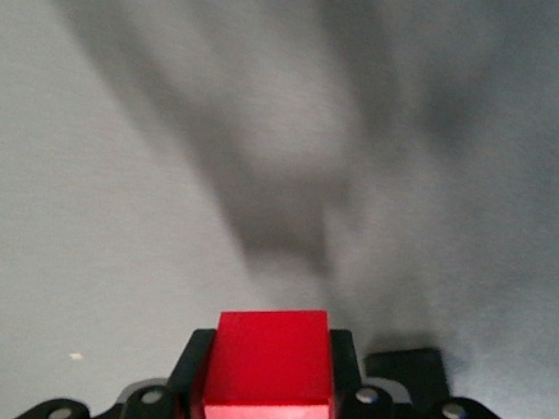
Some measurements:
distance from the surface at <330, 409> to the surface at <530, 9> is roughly 5 inches
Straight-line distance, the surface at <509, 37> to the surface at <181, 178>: 4 inches.
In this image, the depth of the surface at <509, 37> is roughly 5 inches.
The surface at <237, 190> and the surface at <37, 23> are 3 inches apart.
